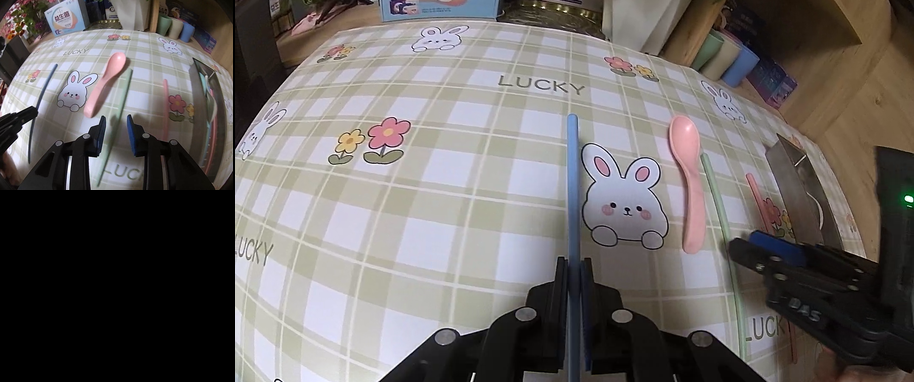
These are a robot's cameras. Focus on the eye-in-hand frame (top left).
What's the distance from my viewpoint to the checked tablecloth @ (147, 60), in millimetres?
Approximately 207 millimetres.
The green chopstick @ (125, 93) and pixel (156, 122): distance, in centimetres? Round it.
About 7 centimetres.
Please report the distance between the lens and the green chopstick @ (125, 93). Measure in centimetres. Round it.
It's 17 centimetres away.
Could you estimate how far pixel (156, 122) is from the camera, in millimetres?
The depth is 136 millimetres.
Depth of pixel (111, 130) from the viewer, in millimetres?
It's roughly 135 millimetres from the lens.
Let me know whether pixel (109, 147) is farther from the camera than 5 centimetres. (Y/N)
Y
